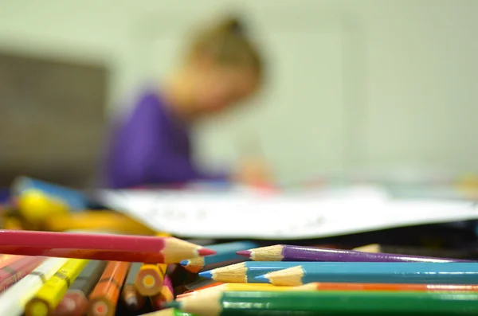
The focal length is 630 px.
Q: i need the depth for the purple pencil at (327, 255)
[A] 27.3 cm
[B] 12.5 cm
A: A
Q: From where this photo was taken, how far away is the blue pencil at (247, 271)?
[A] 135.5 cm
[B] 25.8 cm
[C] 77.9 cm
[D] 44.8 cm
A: B
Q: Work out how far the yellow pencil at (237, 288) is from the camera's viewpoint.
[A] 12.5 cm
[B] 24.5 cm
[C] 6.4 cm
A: B
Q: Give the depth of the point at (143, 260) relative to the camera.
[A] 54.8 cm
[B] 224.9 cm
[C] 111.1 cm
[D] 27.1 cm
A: D
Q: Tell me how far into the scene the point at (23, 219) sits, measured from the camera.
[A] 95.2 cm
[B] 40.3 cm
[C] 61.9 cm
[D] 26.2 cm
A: B
